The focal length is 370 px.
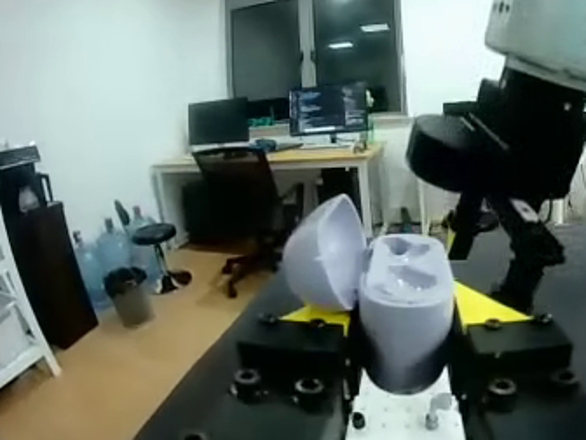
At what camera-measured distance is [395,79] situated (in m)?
2.691

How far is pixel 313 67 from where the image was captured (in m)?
2.917

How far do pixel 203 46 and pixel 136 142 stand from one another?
1166 mm

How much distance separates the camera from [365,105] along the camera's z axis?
2399mm

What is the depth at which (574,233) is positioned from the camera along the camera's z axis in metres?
0.528

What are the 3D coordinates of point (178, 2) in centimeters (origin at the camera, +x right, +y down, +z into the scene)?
(-111.3, -174.1, 267.3)

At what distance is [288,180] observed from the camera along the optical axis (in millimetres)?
2500

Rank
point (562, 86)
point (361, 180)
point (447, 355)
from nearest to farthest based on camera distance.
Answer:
point (447, 355) < point (562, 86) < point (361, 180)

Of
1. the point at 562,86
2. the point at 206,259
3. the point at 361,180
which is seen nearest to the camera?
the point at 562,86

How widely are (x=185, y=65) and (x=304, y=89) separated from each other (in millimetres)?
1178

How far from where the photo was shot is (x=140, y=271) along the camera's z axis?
198.0 centimetres

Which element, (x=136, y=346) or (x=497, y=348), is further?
(x=136, y=346)

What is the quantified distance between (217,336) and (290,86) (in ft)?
7.149

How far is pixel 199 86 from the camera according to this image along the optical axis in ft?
10.105

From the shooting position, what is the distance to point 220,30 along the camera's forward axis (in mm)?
3087

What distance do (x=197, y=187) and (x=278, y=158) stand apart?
966 millimetres

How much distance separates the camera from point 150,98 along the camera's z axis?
102.57 inches

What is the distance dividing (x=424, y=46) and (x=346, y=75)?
708 millimetres

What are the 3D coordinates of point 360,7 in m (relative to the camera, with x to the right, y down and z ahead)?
(0.477, -1.725, 2.616)

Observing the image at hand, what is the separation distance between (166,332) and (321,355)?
1.958 metres

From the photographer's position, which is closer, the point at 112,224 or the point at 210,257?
the point at 112,224

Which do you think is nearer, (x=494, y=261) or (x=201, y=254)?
(x=494, y=261)

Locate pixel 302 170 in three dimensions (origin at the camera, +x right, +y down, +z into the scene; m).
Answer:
(0.063, -0.328, 2.435)
